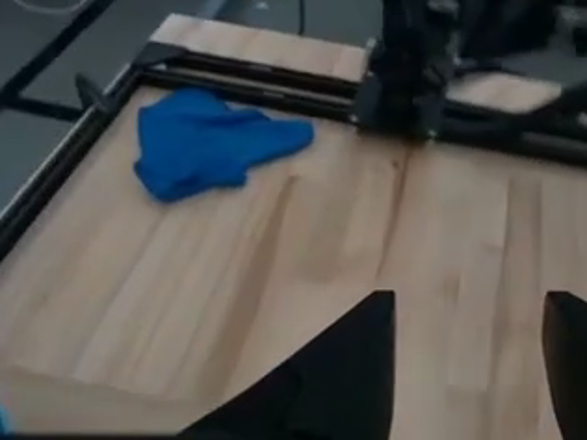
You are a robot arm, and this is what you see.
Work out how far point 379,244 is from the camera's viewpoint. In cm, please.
71.0 centimetres
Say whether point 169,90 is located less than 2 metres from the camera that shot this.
Yes
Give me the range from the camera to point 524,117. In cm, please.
79.4 centimetres
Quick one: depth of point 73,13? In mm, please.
2901 millimetres
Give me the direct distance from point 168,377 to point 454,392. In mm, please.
276 millimetres
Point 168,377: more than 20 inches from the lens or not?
Yes
